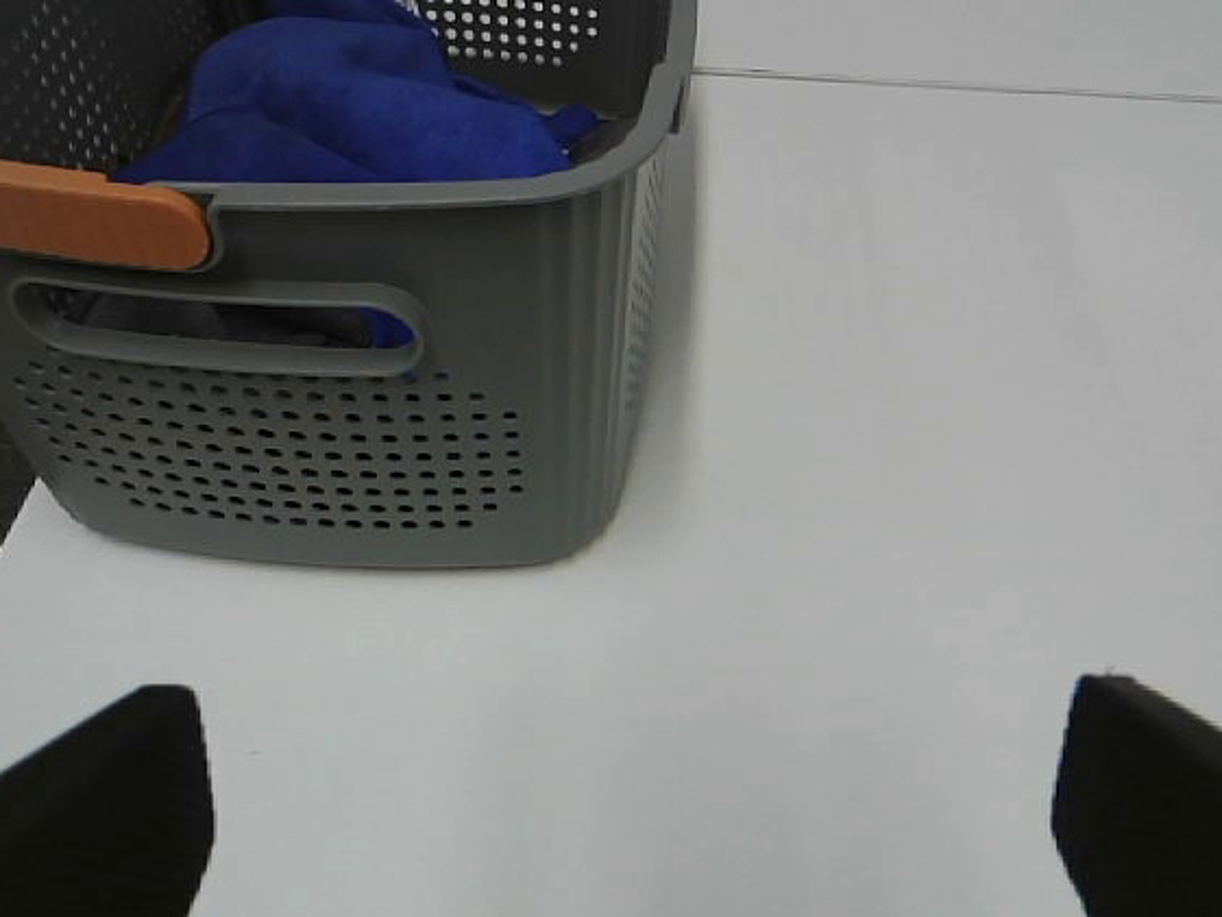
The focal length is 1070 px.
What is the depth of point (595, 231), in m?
0.30
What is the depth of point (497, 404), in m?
0.35
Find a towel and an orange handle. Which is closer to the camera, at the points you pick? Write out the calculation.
Towel: pixel (345, 105), depth ≈ 47.1 cm
Orange handle: pixel (72, 214), depth ≈ 28.1 cm
Comparison: 28.1 < 47.1
Closer: orange handle
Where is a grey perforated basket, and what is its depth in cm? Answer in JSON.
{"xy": [358, 436], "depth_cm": 36.3}
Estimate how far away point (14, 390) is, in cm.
36.0
